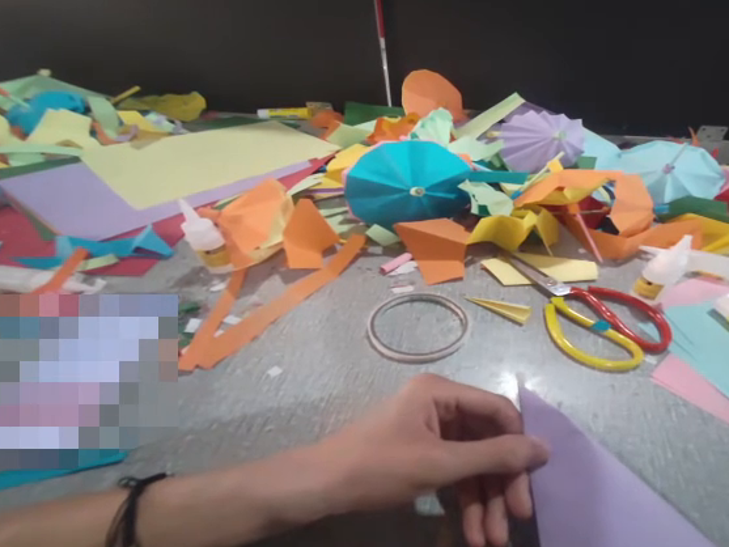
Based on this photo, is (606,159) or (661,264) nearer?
(661,264)

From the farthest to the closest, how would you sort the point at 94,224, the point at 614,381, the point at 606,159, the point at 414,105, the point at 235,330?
the point at 414,105
the point at 94,224
the point at 606,159
the point at 235,330
the point at 614,381

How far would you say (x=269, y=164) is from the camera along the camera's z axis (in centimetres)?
64.8

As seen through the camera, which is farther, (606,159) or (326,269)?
(606,159)

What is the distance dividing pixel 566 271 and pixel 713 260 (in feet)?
0.51

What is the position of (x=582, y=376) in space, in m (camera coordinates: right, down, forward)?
(0.168, 0.107, 0.308)

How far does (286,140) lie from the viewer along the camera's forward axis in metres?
0.70

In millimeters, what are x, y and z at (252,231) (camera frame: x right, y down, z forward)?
(-95, -51, 403)

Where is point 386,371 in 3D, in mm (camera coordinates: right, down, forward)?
(19, 101, 341)

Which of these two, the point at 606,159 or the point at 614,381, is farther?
the point at 606,159

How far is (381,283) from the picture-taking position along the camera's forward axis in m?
0.42

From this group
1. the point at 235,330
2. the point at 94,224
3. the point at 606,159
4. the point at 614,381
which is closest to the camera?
the point at 614,381

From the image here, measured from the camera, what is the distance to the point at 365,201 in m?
0.44

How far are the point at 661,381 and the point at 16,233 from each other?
2.277ft

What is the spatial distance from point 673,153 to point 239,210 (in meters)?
0.50

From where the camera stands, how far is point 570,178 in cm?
36.8

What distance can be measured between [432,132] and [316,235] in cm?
22.1

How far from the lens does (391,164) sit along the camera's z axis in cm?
42.8

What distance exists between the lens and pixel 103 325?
1.272ft

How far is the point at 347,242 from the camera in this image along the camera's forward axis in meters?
0.46

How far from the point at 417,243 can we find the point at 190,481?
0.29 metres

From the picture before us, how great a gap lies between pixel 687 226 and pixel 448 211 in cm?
26.4

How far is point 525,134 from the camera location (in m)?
0.49
